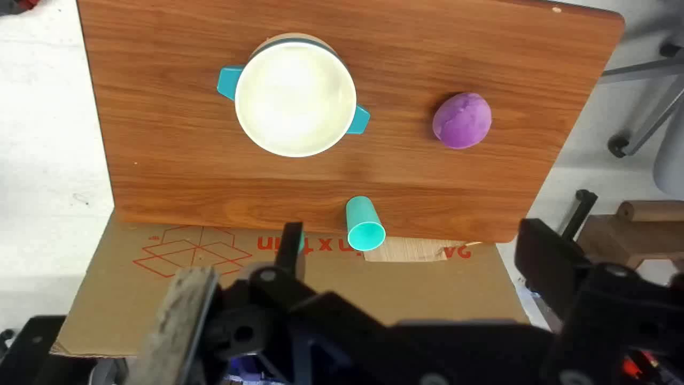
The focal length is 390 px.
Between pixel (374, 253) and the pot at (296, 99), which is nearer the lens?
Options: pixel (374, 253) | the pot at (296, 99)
the pot at (296, 99)
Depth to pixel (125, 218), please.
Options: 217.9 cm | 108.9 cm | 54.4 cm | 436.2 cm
54.4 cm
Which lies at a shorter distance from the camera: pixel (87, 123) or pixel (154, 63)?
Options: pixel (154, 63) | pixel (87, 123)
pixel (154, 63)
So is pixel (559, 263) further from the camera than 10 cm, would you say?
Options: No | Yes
Yes
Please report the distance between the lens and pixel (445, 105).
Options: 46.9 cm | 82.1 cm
46.9 cm
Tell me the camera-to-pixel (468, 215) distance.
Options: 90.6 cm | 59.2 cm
59.2 cm
